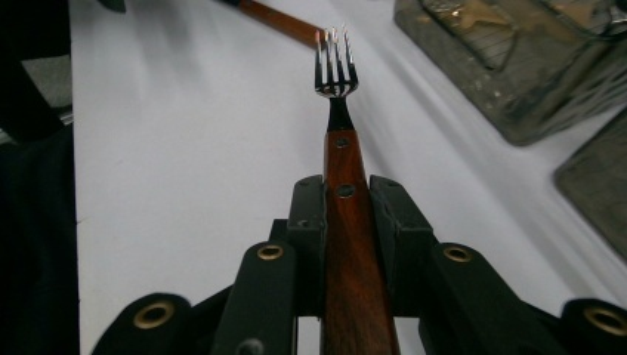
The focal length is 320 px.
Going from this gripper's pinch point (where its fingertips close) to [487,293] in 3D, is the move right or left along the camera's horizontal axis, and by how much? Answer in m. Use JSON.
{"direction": "right", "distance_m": 0.020}

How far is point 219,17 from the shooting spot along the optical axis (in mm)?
295

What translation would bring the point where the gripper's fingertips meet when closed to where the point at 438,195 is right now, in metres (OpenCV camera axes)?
(0.062, 0.004, 0.068)

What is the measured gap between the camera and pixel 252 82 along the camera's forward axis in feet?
0.807

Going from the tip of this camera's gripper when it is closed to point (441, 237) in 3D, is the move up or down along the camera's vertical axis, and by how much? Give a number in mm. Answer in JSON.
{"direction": "down", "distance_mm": 25}

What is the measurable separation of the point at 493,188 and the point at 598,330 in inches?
5.64

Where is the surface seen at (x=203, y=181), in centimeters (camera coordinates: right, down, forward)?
(-7.0, 0.2, 20.6)

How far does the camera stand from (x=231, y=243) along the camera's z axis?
0.598 ft

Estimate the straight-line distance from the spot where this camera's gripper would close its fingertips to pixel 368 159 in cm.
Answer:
9.2

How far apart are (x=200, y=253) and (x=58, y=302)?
0.161 meters

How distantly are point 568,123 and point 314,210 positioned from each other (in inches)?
7.34

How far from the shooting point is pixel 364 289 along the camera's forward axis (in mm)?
70

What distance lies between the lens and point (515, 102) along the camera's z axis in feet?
0.579

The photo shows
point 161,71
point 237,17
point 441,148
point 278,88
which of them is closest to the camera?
point 441,148

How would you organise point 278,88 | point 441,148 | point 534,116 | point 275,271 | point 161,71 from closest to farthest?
point 275,271 → point 534,116 → point 441,148 → point 278,88 → point 161,71

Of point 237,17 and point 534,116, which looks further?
point 237,17

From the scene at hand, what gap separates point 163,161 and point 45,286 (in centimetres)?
15.1

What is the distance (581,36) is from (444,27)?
0.087 m

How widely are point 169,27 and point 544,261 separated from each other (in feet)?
1.101

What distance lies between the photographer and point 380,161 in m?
0.197

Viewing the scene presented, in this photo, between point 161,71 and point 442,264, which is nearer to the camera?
point 442,264

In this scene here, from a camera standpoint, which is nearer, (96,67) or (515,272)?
(515,272)

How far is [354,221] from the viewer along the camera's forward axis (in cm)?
8.7

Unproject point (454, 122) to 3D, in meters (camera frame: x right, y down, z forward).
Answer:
(0.090, -0.035, 0.205)

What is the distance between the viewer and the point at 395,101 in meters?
0.219

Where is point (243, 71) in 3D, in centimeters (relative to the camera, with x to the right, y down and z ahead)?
(-5.5, -8.4, 25.4)

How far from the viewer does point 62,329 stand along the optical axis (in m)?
0.243
